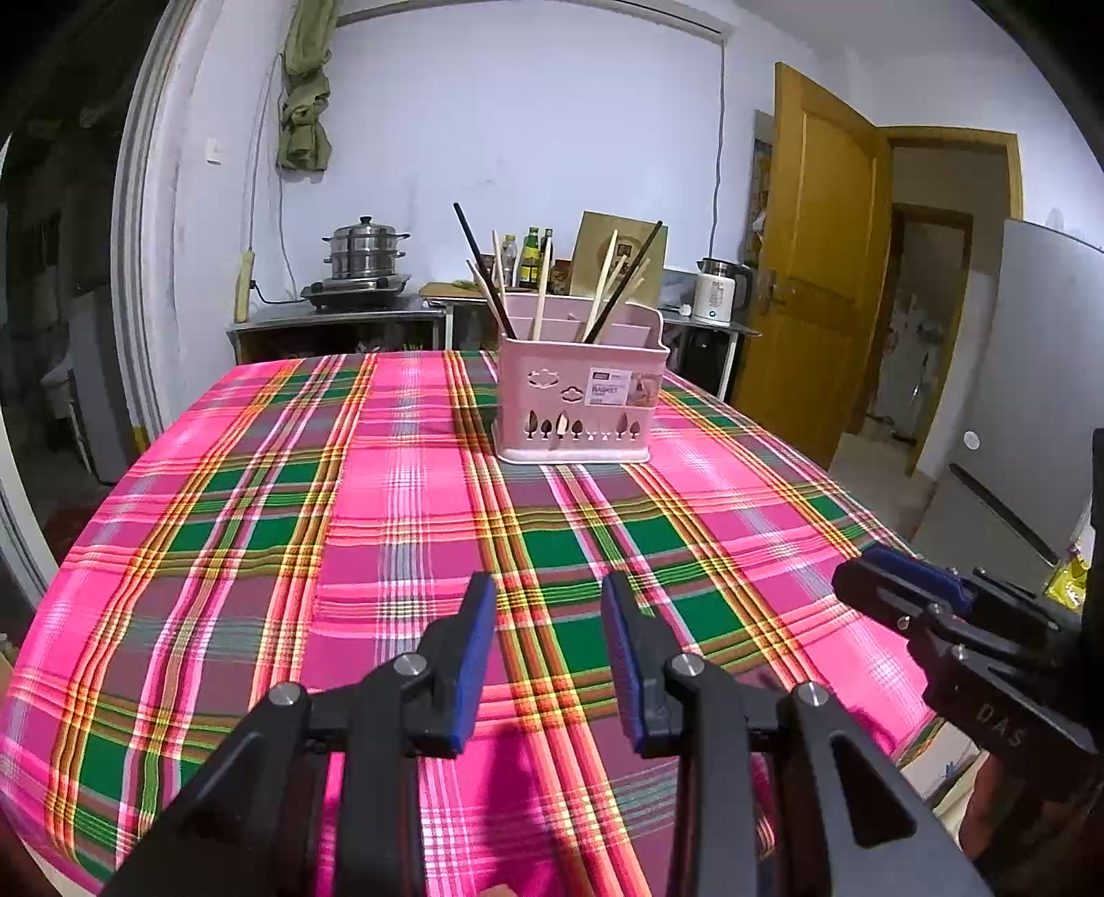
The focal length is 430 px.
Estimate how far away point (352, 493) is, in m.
0.308
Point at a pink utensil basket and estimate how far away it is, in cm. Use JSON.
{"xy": [573, 403], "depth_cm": 36.1}
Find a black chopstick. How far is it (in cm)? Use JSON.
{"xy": [604, 312], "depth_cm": 33.7}
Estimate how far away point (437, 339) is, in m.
1.231
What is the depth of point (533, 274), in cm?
155.7
